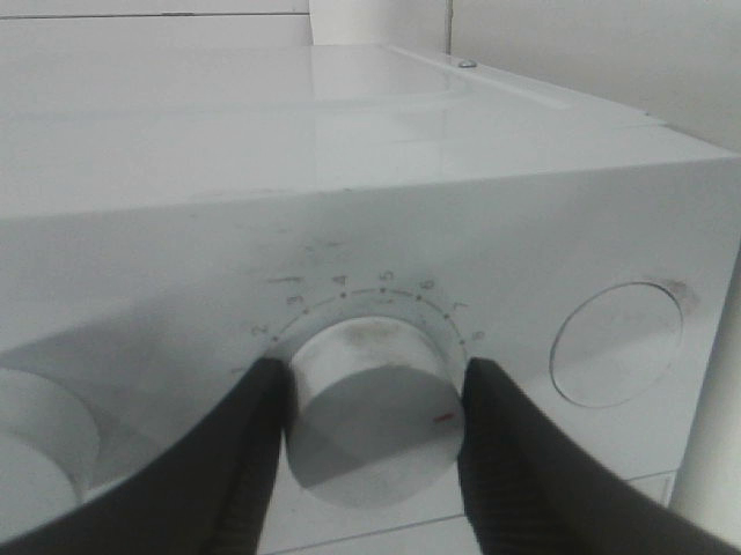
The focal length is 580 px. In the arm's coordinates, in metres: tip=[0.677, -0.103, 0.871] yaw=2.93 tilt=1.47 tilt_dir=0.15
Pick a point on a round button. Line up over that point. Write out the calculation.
Round button: at (616, 346)
Spot straight below the gripper: (372, 407)
Error right in the image ≈ -0.010 m (measured parallel to the ground, though from here the point appears right of the landing spot)
Error up in the image ≈ 0.001 m
Image right, in the arm's axes = (cos(yaw), sin(yaw)) = (cos(2.93), sin(2.93)) = (-0.978, 0.210)
Image up, in the arm's axes = (-sin(yaw), cos(yaw)) = (-0.210, -0.978)
Move = error right * image right + error up * image up = -0.010 * (-0.978, 0.210) + 0.001 * (-0.210, -0.978) = (0.010, -0.003) m
New position = tip + move = (0.677, -0.103) + (0.010, -0.003) = (0.687, -0.106) m
Distance to move = sqrt(0.010^2 + (-0.003)^2) = 0.010 m
Lined up before the move (within 0.02 m)? 0.010 < 0.02, so yes
